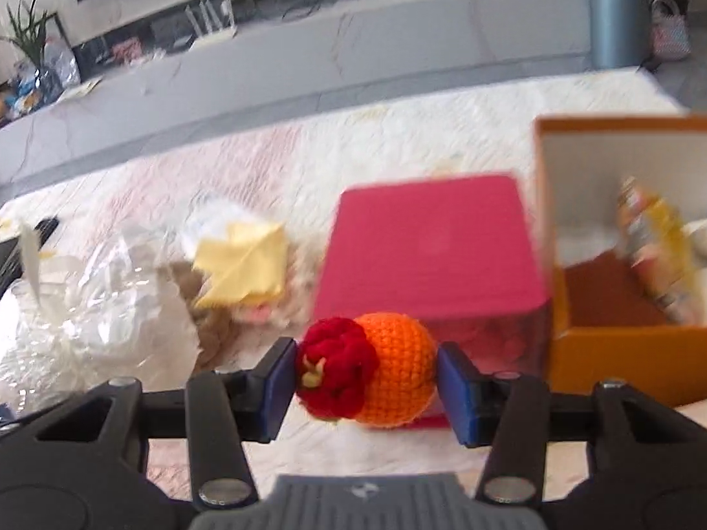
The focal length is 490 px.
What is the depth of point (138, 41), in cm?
200.8
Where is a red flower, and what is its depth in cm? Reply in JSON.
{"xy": [369, 370], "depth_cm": 13.0}
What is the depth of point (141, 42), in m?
2.013
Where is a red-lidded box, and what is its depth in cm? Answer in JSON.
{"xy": [429, 241], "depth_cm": 27.6}
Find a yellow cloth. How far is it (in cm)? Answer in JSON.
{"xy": [246, 260], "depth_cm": 40.3}
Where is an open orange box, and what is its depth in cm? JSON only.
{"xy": [700, 344], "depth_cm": 19.2}
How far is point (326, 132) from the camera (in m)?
0.684
